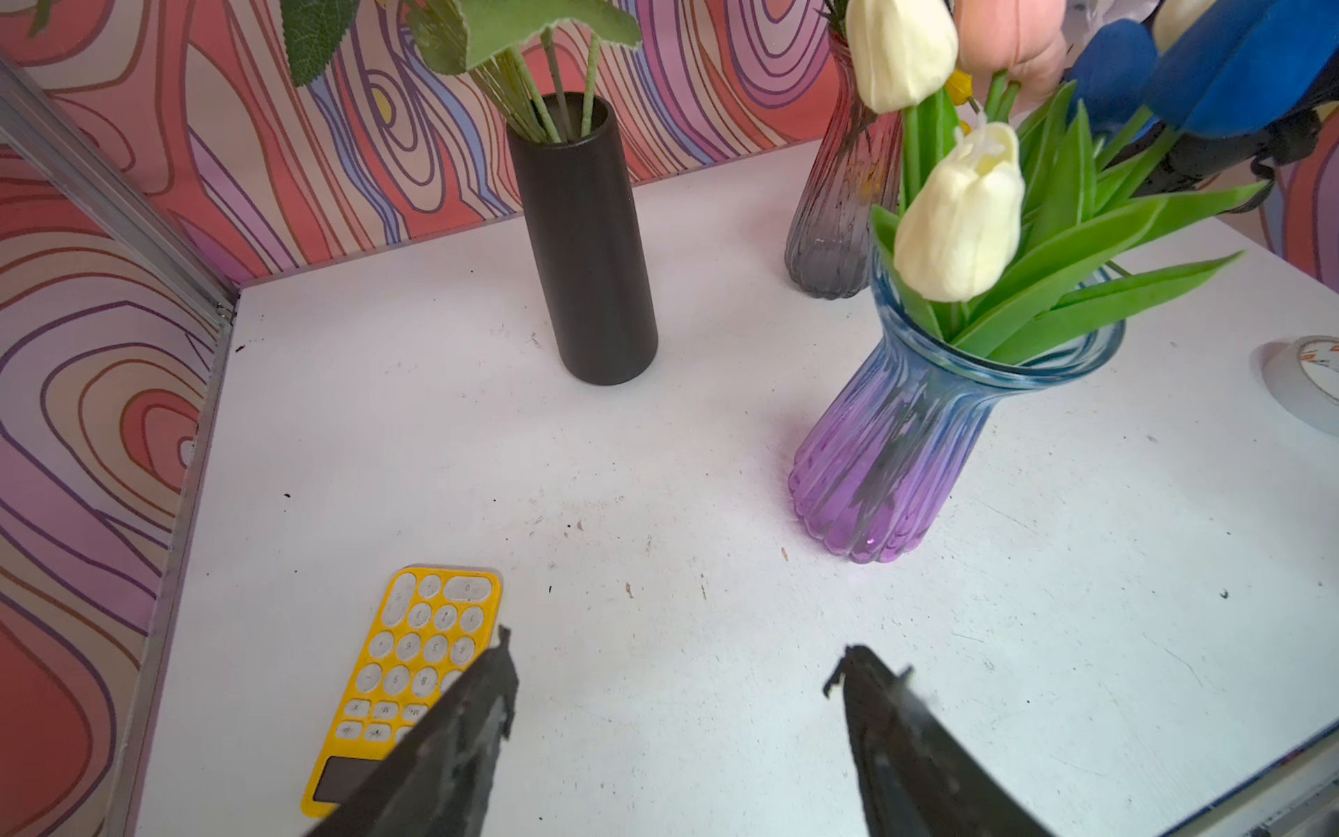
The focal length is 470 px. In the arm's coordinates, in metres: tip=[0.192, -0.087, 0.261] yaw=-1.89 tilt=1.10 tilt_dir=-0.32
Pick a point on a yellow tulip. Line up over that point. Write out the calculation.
Yellow tulip: pixel (955, 245)
Going straight down, the gripper lands at: (674, 742)
Error right in the picture ≈ 0.080 m
Error up in the picture ≈ 0.098 m
Picture right, in the arm's axes = (cos(yaw), sin(yaw)) = (cos(-1.89), sin(-1.89)) = (-0.314, -0.949)
Picture up, in the arm's axes = (-sin(yaw), cos(yaw)) = (0.949, -0.314)
Move = error right * picture right + error up * picture up = 0.080 * (-0.314, -0.949) + 0.098 * (0.949, -0.314) = (0.068, -0.107) m
Goal = tip + move = (0.192, -0.087) + (0.068, -0.107) = (0.260, -0.194) m
Distance to move = sqrt(0.068^2 + (-0.107)^2) = 0.127 m
Lined up before moving (within 0.02 m)? 0.127 >= 0.02, so no
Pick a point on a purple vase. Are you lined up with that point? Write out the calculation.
Purple vase: pixel (881, 457)
Going straight down, the gripper lands at: (674, 742)
Error right in the picture ≈ 0.118 m
Error up in the picture ≈ 0.121 m
Picture right, in the arm's axes = (cos(yaw), sin(yaw)) = (cos(-1.89), sin(-1.89)) = (-0.314, -0.949)
Picture up, in the arm's axes = (-sin(yaw), cos(yaw)) = (0.949, -0.314)
Move = error right * picture right + error up * picture up = 0.118 * (-0.314, -0.949) + 0.121 * (0.949, -0.314) = (0.078, -0.150) m
Goal = tip + move = (0.192, -0.087) + (0.078, -0.150) = (0.270, -0.237) m
Distance to move = sqrt(0.078^2 + (-0.150)^2) = 0.169 m
Lined up (within 0.02 m)? 0.169 >= 0.02, so no
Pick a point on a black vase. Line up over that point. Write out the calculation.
Black vase: pixel (574, 184)
Going straight down, the gripper lands at: (674, 742)
Error right in the picture ≈ -0.063 m
Error up in the picture ≈ 0.271 m
Picture right, in the arm's axes = (cos(yaw), sin(yaw)) = (cos(-1.89), sin(-1.89)) = (-0.314, -0.949)
Picture up, in the arm's axes = (-sin(yaw), cos(yaw)) = (0.949, -0.314)
Move = error right * picture right + error up * picture up = -0.063 * (-0.314, -0.949) + 0.271 * (0.949, -0.314) = (0.277, -0.025) m
Goal = tip + move = (0.192, -0.087) + (0.277, -0.025) = (0.469, -0.112) m
Distance to move = sqrt(0.277^2 + (-0.025)^2) = 0.278 m
Lined up before moving (within 0.02 m)? 0.278 >= 0.02, so no
